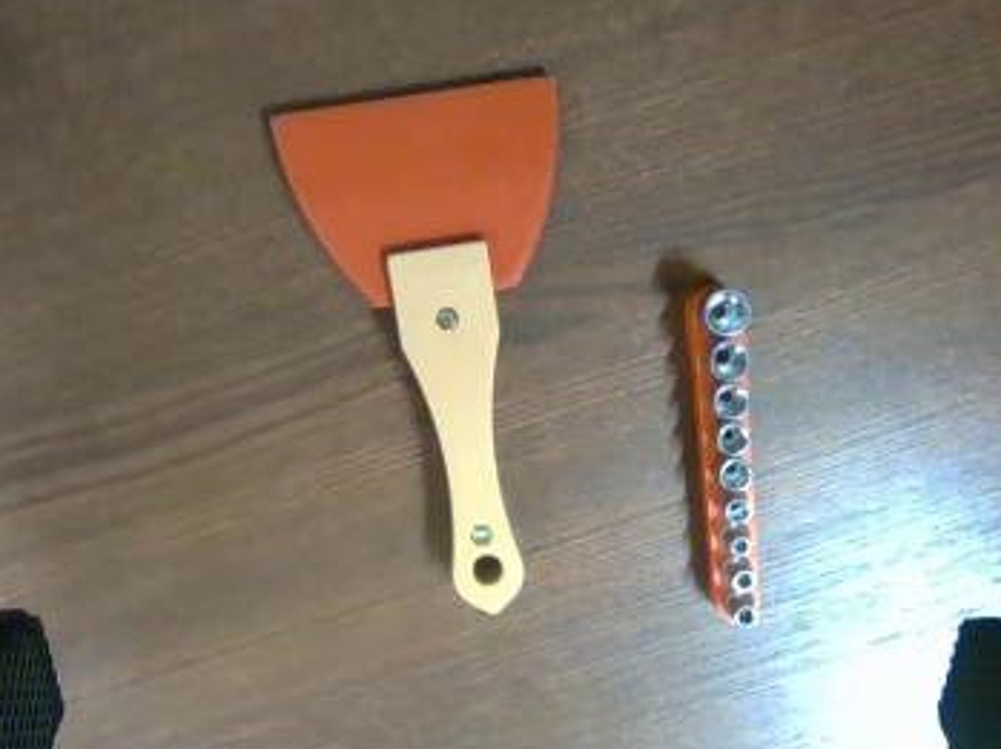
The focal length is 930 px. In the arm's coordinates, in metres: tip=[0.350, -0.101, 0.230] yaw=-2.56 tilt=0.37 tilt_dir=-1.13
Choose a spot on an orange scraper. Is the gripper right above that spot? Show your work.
Orange scraper: at (420, 167)
Spot straight below the gripper: (459, 378)
Gap right in the image ≈ -0.014 m
Gap up in the image ≈ 0.071 m
Image right, in the arm's axes = (cos(yaw), sin(yaw)) = (cos(-2.56), sin(-2.56)) = (-0.836, -0.549)
Image up, in the arm's axes = (-sin(yaw), cos(yaw)) = (0.549, -0.836)
Move = gap right × image right + gap up × image up = -0.014 × (-0.836, -0.549) + 0.071 × (0.549, -0.836) = (0.051, -0.052) m
Goal = tip + move = (0.350, -0.101) + (0.051, -0.052) = (0.401, -0.153) m
Length of the move = √(0.051² + (-0.052)²) = 0.073 m
Lined up (within 0.02 m)? 0.073 ≥ 0.02, so no
